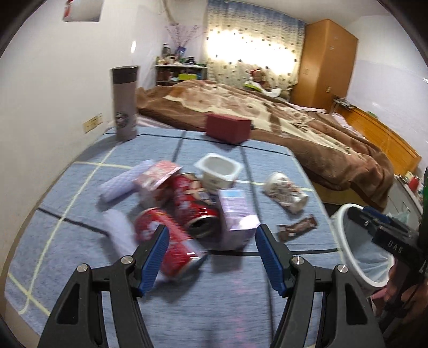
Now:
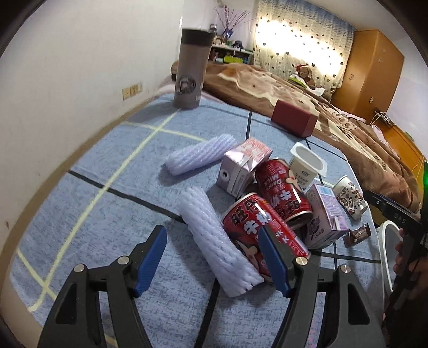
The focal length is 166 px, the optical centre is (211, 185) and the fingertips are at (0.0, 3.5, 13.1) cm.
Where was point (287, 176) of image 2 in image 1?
[190, 187]
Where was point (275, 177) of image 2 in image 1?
[178, 191]
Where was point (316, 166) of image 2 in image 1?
[223, 172]
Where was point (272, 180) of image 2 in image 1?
[176, 193]
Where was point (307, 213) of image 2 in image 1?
[208, 217]
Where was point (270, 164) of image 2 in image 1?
[175, 180]
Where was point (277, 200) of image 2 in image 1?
[178, 210]
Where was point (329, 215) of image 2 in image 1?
[229, 217]
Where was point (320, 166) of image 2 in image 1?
[231, 171]
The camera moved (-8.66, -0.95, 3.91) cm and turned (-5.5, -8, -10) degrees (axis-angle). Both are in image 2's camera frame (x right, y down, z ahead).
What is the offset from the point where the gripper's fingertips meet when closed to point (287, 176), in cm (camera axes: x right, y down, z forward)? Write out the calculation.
In image 1: (190, 187)
Lens distortion: too large to triangulate
Depth: about 18.0 cm
Right of the camera: about 8.9 cm
Down from the camera: about -1.1 cm
From the fingertips = (right, down, depth) - fingertips = (8.9, -1.1, 18.0) - (0.0, 3.5, 13.1) = (8.9, -4.6, 4.9) cm
Between the fingers? no
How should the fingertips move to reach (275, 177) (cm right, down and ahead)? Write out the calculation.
In image 1: (178, 191)
Lens distortion: small
Corrected for the turn = (178, 191) rotated by (5.5, 8, 10) degrees = (202, 171)
Parallax in x = 202 - 275 = -73 px
Pixels from centre = 202 - 211 = -9 px
Depth = (focal length * move right - pixels from centre * move ahead) / parallax = (166 * (-8.66) - (-9) * 3.91) / (-73) = (-1437.56 - (-35.19)) / (-73) = -1402.37 / (-73) = 19.2 cm
Right of the camera: about 7.7 cm
Down from the camera: about -0.9 cm
From the fingertips = (right, down, depth) - fingertips = (7.7, -0.9, 19.2) - (0.0, 3.5, 13.1) = (7.7, -4.4, 6.1) cm
Between the fingers? no
